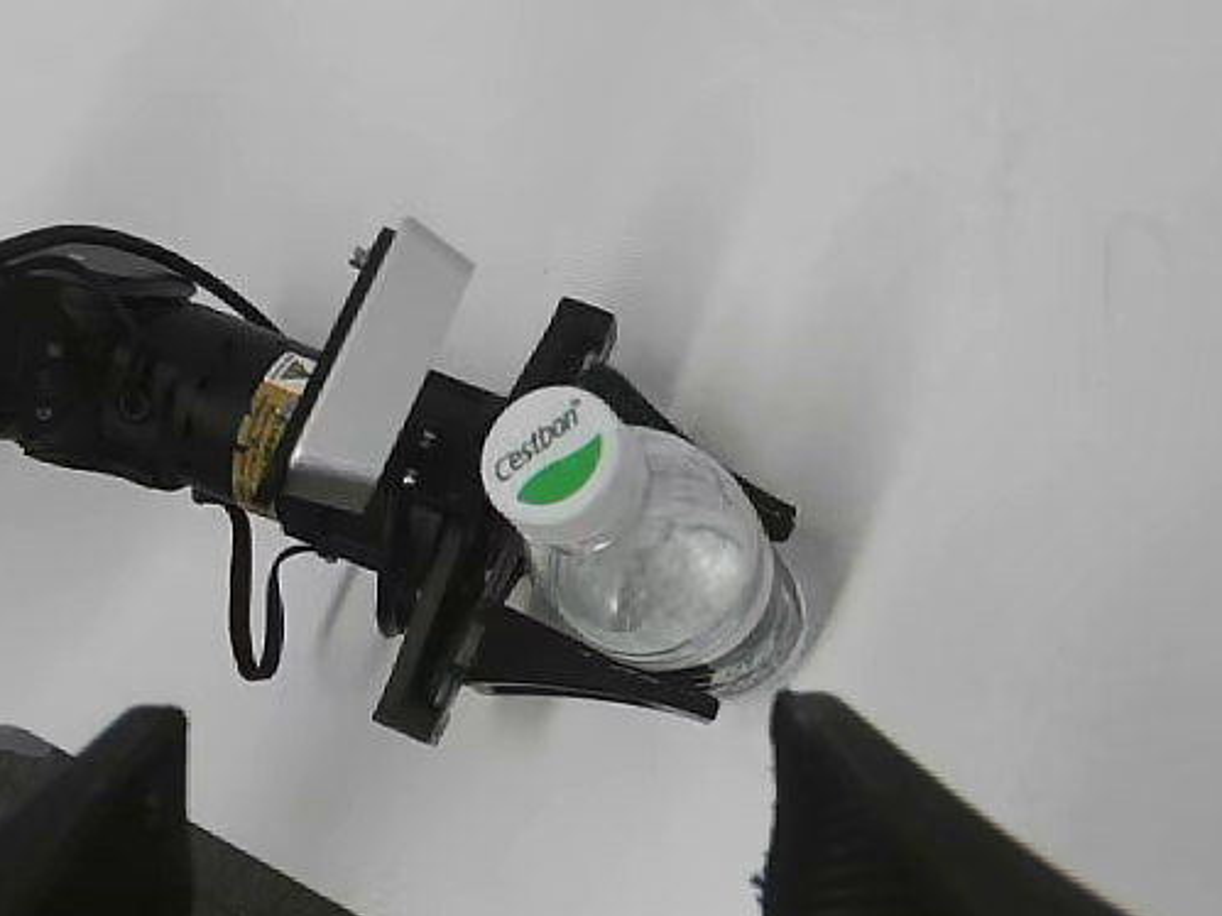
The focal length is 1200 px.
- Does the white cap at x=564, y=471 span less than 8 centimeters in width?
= Yes.
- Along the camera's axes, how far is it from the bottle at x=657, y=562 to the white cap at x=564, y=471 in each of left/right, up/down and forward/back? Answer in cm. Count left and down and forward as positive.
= +2.6, -2.0, -4.4
